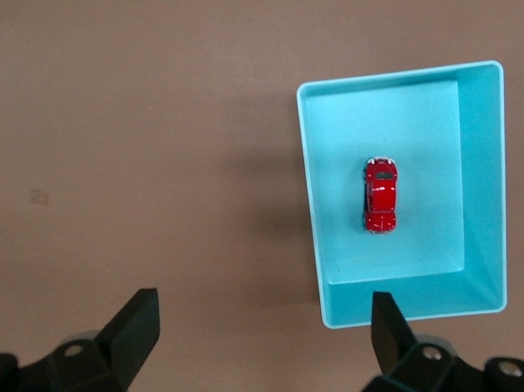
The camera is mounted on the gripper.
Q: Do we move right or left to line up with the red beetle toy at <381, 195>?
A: right
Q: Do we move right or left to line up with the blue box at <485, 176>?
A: right
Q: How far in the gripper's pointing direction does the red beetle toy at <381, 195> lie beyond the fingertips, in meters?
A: 0.349 m
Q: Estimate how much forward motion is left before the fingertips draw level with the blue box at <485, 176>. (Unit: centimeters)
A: 31.8 cm
